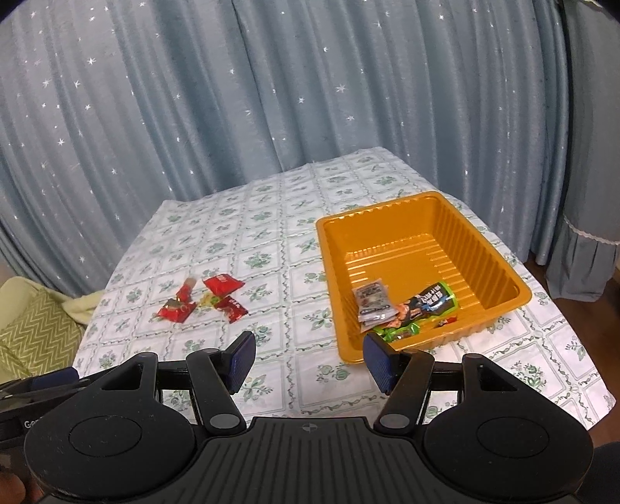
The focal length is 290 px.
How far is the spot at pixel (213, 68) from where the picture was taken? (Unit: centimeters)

67.1 centimeters, roughly.

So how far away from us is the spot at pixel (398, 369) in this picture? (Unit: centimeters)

Around 9.3 centimeters.

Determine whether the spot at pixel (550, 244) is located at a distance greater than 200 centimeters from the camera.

Nope.

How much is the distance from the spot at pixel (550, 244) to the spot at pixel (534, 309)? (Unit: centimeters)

They're about 123.7 centimeters apart.

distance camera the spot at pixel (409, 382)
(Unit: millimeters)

The camera is 74 millimeters from the spot at pixel (409, 382).

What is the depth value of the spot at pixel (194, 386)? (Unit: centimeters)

Looks like 7.1 centimeters.

